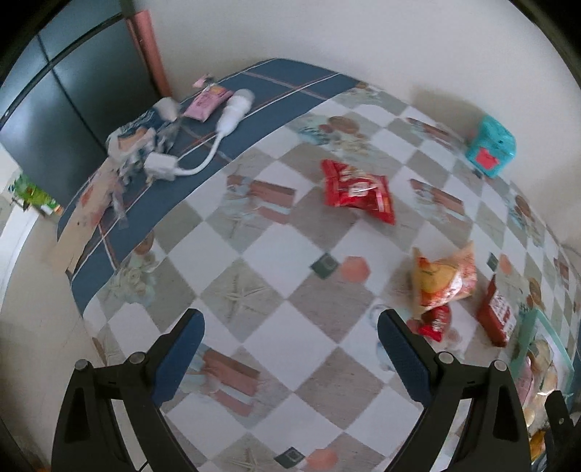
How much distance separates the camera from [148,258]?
23.2cm

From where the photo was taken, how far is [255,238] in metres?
0.24

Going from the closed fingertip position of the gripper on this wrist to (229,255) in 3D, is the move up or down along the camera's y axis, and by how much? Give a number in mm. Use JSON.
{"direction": "up", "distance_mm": 29}

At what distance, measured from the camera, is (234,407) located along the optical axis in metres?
0.17

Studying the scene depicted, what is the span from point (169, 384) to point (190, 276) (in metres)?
0.17

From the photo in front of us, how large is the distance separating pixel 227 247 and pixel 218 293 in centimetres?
5.1

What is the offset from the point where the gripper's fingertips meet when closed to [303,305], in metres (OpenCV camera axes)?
(0.013, 0.018, 0.077)

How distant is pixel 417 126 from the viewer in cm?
31.6

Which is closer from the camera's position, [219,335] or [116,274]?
[219,335]

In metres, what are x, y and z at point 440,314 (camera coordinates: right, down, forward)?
(0.154, 0.066, 0.183)

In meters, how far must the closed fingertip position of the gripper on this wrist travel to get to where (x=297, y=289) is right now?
0.08

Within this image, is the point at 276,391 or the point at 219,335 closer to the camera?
the point at 276,391

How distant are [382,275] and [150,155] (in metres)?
0.33

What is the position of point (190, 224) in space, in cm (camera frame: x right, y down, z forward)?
(-11.8, -3.0, 24.7)

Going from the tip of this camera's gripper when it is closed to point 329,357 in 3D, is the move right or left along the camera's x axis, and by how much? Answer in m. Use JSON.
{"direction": "right", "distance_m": 0.037}

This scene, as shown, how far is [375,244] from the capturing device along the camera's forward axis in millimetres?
229

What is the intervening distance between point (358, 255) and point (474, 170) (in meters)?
0.30

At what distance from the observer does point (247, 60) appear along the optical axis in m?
0.52

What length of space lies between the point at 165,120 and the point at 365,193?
34.2 cm

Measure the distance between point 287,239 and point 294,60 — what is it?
54.1 centimetres

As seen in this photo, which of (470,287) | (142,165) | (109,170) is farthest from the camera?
(142,165)

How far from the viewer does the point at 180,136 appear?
31.8 cm

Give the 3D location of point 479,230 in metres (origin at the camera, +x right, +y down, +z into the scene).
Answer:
(0.268, -0.027, 0.229)

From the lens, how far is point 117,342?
18.9cm

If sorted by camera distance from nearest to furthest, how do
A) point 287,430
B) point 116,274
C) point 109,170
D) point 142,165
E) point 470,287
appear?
point 287,430 < point 470,287 < point 116,274 < point 109,170 < point 142,165

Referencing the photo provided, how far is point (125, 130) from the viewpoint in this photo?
29.5 cm
